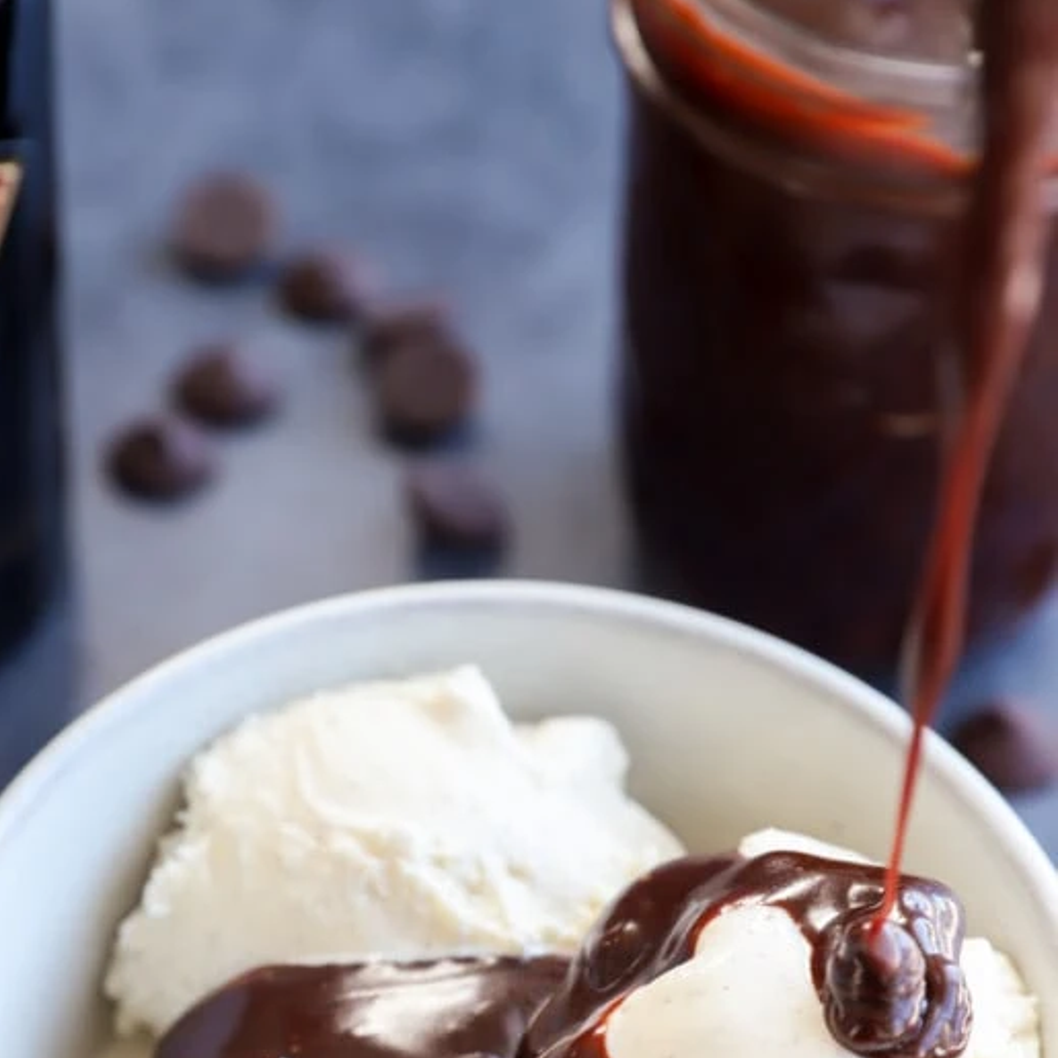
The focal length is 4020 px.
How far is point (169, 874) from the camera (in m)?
0.414
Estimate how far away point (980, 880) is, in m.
0.396
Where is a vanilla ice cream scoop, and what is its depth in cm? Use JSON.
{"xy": [383, 839], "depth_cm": 40.6}
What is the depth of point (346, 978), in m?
0.399
